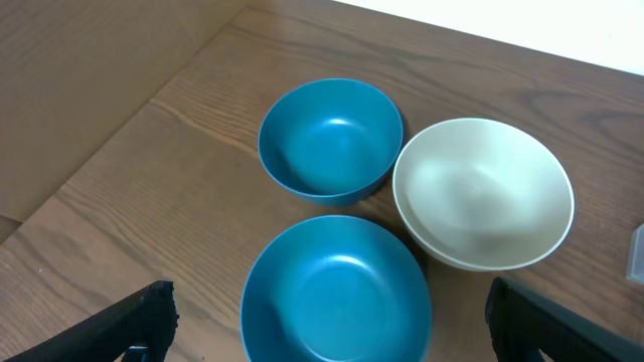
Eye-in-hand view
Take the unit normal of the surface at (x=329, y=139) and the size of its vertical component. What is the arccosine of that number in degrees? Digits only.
6

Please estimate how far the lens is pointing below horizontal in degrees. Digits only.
60

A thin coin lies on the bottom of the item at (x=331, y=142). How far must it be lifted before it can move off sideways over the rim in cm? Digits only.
5.8

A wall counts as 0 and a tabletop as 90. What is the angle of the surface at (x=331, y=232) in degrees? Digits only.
22

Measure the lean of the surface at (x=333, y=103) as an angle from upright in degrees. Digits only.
20

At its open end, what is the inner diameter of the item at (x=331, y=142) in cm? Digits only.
15.9

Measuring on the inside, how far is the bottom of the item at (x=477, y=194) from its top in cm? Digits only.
6.5

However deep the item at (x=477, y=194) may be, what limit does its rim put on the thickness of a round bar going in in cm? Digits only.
15.8

